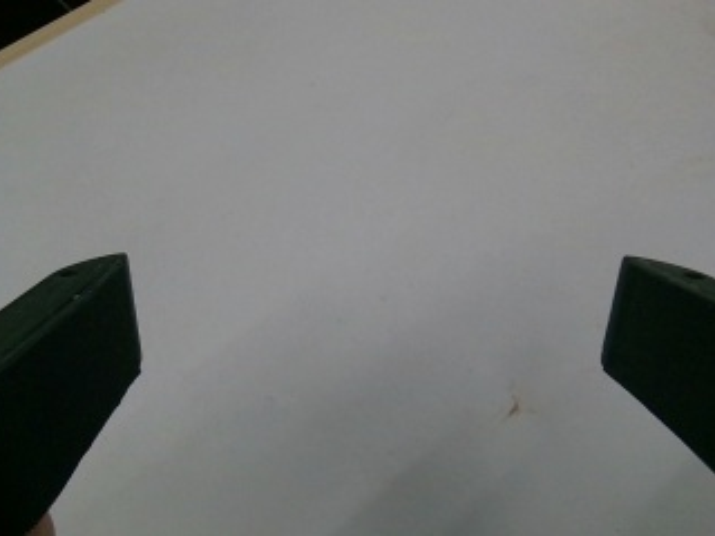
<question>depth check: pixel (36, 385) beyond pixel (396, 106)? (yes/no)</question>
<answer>No</answer>
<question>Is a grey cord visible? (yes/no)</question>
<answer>No</answer>
